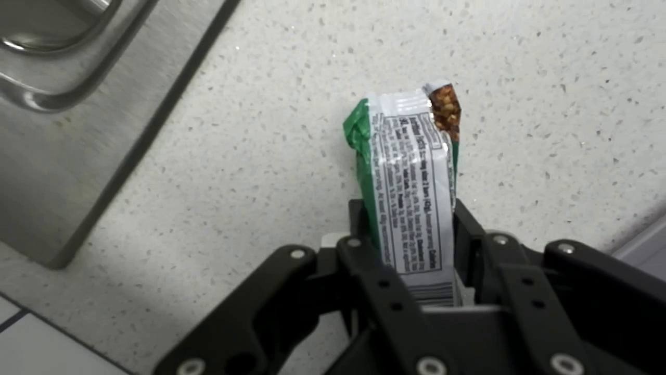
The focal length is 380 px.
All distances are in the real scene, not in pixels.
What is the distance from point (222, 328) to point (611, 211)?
0.202 meters

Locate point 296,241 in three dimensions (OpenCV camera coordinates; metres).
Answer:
(-0.022, 0.032, 0.212)

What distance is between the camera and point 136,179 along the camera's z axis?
208mm

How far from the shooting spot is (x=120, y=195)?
0.211 metres

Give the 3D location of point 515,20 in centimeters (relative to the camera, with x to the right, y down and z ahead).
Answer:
(8.3, -7.5, 17.6)

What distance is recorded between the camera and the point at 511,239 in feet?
0.412

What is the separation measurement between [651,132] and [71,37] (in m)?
0.295

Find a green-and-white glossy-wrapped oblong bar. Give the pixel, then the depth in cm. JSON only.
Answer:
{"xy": [411, 192], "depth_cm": 14.6}

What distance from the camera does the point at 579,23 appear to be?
0.175 meters

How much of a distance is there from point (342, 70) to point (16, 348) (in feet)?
0.776

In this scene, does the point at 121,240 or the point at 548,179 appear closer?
the point at 548,179

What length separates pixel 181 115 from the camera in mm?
197

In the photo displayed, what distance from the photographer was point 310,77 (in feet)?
0.617

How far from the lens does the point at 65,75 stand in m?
0.200

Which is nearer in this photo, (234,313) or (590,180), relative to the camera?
(234,313)

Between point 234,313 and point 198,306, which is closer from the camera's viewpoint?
point 234,313

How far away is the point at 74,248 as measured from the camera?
22.0 centimetres

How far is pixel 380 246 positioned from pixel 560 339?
0.082 meters
